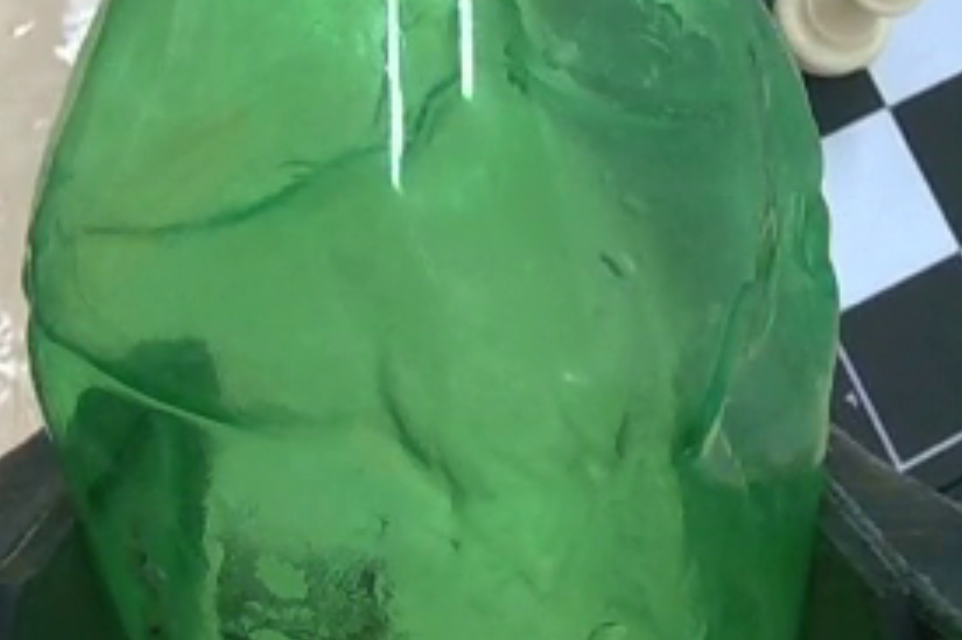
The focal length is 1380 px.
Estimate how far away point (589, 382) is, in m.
0.080
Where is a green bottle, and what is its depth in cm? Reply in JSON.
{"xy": [435, 403], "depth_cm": 7.9}
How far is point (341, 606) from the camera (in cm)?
8.3
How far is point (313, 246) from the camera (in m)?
0.079
